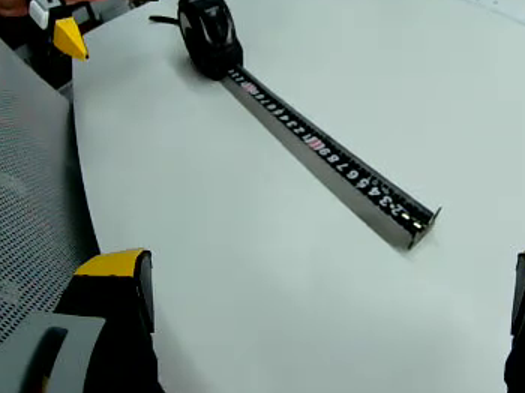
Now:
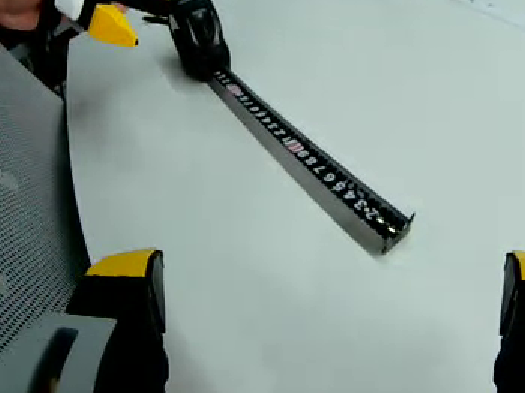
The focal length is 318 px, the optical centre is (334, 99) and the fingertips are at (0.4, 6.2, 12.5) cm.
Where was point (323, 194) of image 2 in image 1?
[347, 191]
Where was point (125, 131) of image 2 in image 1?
[134, 130]
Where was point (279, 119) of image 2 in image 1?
[298, 117]
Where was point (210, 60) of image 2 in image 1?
[222, 59]
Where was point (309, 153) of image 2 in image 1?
[331, 151]
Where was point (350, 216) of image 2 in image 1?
[375, 212]
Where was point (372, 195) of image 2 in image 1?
[397, 191]
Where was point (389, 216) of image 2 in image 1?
[415, 211]
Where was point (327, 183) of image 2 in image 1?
[351, 180]
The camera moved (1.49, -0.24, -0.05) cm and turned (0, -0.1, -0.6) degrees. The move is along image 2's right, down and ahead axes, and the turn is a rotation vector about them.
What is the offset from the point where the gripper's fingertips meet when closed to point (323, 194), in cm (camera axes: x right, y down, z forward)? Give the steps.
In image 1: (347, 191)
Lens distortion: small
Corrected for the turn = (347, 191) rotated by (0, 0.1, 0.6) degrees = (347, 191)
Disparity in x = 347 - 323 = 24 px
Pixels from centre = 347 - 334 = 13 px
Depth = (focal length × move right - pixels from centre × move ahead) / disparity = (318 × 1.49 - 13 × (-0.05)) / 24 = (473.82 - (-0.65)) / 24 = 474.47 / 24 = 19.8 cm
Right of the camera ≈ -0.7 cm
Down from the camera ≈ 6.1 cm
Offset = (right, down, depth) - fingertips = (-0.7, 6.1, 19.8) - (0.4, 6.2, 12.5) = (-1.1, -0.1, 7.3) cm
Would the fingertips close on that exact spot? no
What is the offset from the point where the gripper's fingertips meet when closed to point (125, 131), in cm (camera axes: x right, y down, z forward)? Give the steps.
In image 1: (134, 130)
Lens distortion: too large to triangulate
Estimated depth ≈ 25.9 cm
Right of the camera ≈ -20.2 cm
Down from the camera ≈ 3.1 cm
Offset = (right, down, depth) - fingertips = (-20.2, 3.1, 25.9) - (0.4, 6.2, 12.5) = (-20.6, -3.1, 13.4) cm
Would the fingertips close on that exact spot? no
